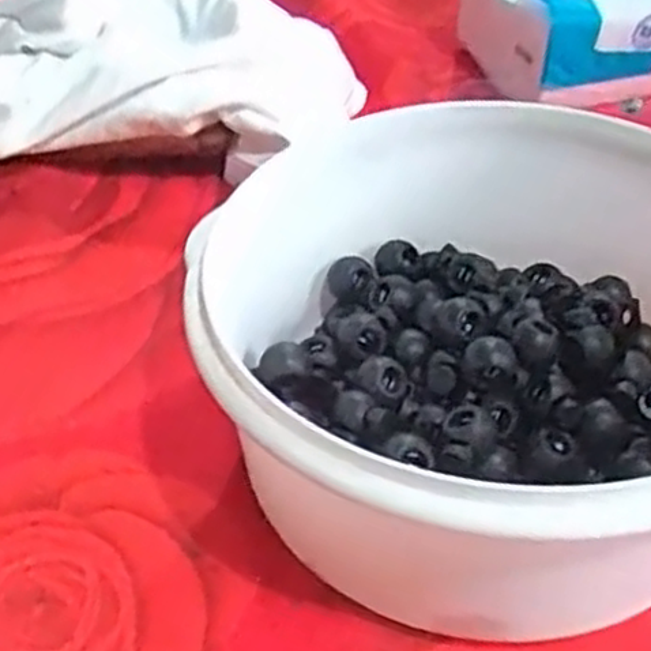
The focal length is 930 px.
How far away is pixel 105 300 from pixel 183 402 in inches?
2.69

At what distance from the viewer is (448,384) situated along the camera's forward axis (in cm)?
27.4

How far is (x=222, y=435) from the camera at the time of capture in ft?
0.959

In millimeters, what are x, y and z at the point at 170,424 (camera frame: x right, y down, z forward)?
(-50, 32, 302)

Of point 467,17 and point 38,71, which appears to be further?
point 467,17

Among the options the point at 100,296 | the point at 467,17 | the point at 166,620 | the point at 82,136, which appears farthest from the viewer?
the point at 467,17

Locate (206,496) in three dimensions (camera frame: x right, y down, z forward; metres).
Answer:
(-0.036, 0.052, 0.281)

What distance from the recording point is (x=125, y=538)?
0.272 meters

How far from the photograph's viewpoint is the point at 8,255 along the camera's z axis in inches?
14.56

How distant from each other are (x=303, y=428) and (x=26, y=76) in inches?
10.51

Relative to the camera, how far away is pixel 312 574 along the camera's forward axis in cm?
25.7

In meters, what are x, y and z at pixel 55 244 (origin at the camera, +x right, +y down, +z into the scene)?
(-0.109, -0.032, 0.378)

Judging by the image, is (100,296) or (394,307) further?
(100,296)

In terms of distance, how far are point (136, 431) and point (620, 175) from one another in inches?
6.79

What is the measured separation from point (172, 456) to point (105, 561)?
41 millimetres

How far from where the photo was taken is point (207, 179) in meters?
0.414

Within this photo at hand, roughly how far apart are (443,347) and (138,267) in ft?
0.465

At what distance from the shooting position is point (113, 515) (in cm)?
27.7

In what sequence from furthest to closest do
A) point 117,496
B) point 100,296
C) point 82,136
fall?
point 82,136
point 100,296
point 117,496

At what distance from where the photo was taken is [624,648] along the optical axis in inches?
9.46

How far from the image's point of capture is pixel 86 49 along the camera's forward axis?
1.353 ft

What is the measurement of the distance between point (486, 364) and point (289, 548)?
7.7 centimetres

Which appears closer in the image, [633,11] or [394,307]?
[394,307]
